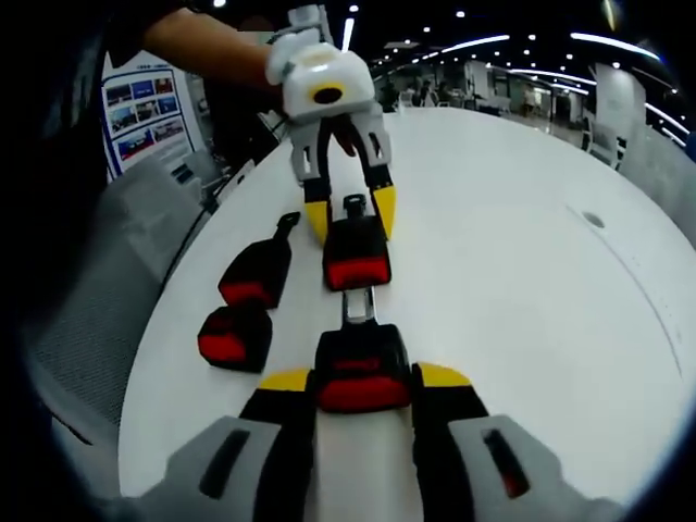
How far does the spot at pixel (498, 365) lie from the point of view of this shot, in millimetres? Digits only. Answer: 109
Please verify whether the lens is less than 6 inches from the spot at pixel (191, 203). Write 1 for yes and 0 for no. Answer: 0
